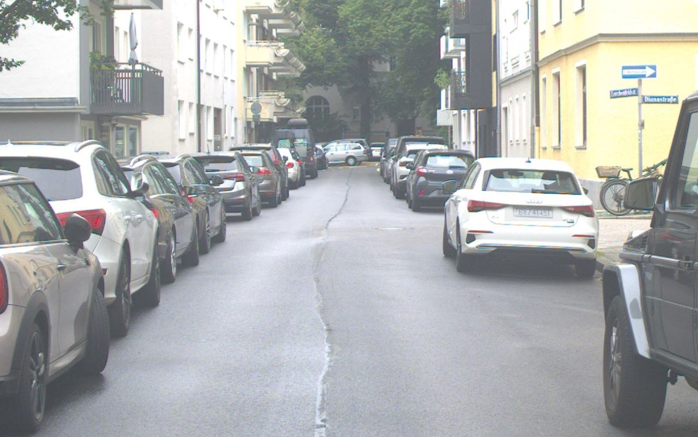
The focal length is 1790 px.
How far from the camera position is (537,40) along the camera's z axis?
57.9 metres

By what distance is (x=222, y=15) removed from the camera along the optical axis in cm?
7447

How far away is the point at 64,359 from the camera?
30.8ft

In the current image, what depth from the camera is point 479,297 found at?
18830 millimetres

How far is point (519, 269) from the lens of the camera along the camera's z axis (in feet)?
76.2

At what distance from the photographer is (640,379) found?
390 inches

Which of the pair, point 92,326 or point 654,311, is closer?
point 654,311

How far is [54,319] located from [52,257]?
380 millimetres

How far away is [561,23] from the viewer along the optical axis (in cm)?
5194

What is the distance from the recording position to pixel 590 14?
4424cm

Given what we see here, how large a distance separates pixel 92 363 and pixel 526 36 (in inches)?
1984

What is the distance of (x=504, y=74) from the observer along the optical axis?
228 feet

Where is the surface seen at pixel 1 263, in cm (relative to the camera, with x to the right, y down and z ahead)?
(-183, 24, 943)

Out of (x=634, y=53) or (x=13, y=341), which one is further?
(x=634, y=53)

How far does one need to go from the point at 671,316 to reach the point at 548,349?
503 centimetres

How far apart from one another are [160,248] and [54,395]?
712cm

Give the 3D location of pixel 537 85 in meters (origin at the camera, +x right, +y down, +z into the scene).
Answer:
(6.15, -4.31, 58.11)

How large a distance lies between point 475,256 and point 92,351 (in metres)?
11.5

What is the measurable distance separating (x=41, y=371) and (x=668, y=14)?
106 feet

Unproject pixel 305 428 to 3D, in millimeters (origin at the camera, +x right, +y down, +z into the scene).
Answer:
(-238, 1152, 9923)

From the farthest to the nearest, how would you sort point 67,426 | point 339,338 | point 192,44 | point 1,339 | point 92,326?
point 192,44, point 339,338, point 92,326, point 67,426, point 1,339

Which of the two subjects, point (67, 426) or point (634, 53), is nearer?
point (67, 426)

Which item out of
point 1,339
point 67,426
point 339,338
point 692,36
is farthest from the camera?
point 692,36
